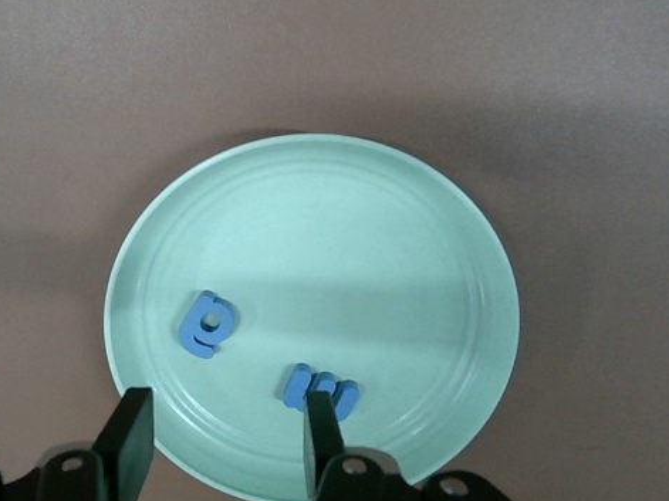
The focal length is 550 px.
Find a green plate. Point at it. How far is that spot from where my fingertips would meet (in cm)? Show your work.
Where the fingertips would meet: at (226, 435), depth: about 16.4 cm
Green plate: at (360, 267), depth: about 28.0 cm
Ahead = object depth - fingertip depth = 28.0 - 16.4 = 11.6 cm
Right of the fingertips: about 6.0 cm
Down from the fingertips: about -4.2 cm
Distance = sqrt(ahead^2 + right^2 + down^2) = sqrt(11.6^2 + 6.0^2 + (-4.2)^2) = 13.7 cm
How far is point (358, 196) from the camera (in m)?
0.268
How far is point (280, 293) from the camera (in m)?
0.285
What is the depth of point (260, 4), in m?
0.250
